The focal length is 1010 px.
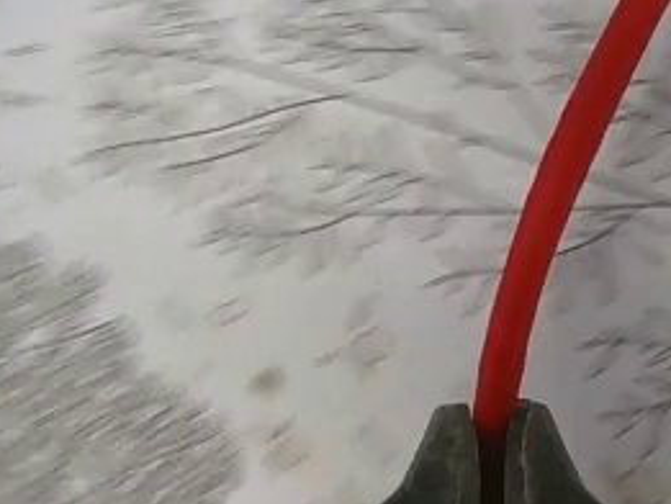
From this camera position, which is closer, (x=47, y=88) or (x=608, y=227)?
(x=608, y=227)

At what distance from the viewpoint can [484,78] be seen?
0.573 feet

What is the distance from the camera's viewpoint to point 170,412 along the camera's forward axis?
0.695 feet

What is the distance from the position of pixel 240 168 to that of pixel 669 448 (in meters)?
0.10

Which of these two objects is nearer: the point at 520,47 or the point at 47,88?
the point at 520,47

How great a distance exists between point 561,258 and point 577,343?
15 millimetres

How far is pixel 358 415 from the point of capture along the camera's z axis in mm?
194

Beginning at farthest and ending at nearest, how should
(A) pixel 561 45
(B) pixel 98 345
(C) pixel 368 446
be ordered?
(B) pixel 98 345
(C) pixel 368 446
(A) pixel 561 45

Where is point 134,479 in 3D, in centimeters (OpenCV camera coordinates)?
(-4.1, 4.8, 21.8)

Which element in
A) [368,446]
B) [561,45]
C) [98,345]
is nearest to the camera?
[561,45]

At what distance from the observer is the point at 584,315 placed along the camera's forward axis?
17.2 cm

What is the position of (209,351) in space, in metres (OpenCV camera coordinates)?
(-0.024, 0.020, 0.206)

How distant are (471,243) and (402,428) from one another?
3.8cm

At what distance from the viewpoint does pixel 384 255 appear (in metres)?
0.19

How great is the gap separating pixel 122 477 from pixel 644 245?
0.12m

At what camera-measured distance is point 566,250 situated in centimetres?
17.2

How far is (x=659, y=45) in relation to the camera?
0.529 feet

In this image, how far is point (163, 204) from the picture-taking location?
205mm

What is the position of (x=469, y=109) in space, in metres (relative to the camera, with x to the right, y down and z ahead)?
(0.024, -0.025, 0.177)

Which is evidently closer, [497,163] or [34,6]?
[497,163]

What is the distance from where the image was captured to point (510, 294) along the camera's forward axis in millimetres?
128

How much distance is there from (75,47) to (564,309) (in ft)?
0.35

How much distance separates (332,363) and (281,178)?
0.118 feet
